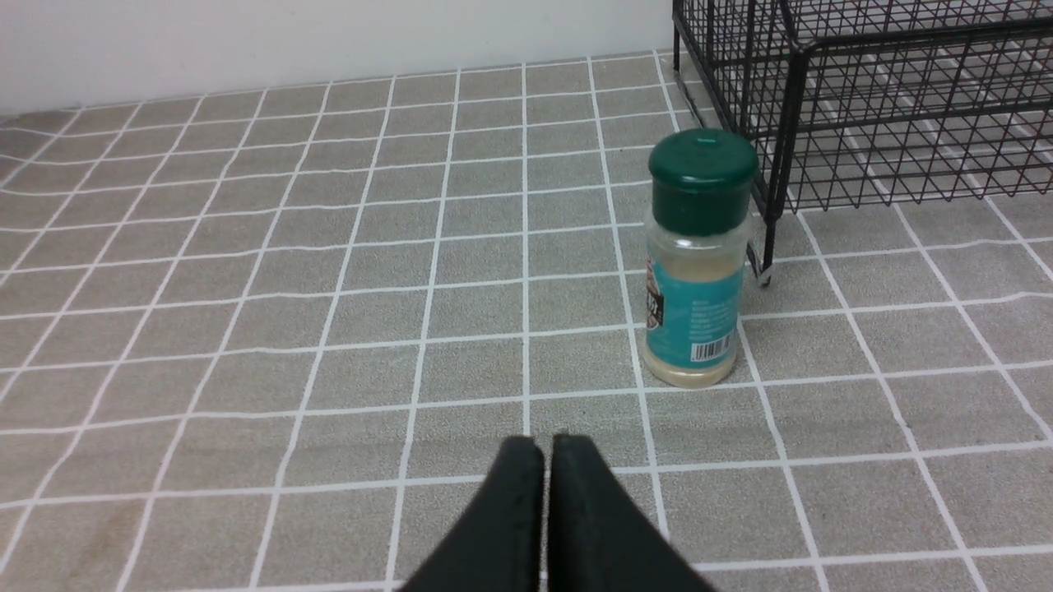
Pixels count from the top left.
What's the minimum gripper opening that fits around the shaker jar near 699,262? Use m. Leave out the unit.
0.035
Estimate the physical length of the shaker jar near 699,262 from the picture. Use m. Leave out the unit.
0.106
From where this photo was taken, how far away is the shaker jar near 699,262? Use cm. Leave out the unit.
26.9
